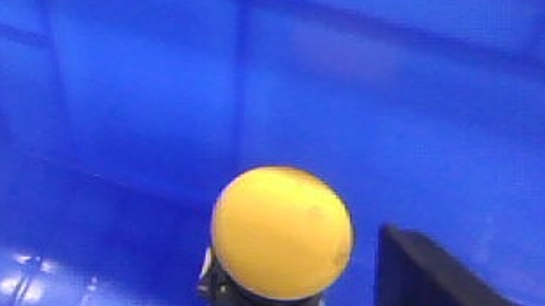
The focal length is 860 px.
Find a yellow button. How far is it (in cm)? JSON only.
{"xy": [283, 238], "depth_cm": 23.4}
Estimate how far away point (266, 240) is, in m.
0.235
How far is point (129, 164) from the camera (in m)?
0.319
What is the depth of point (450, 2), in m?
0.201
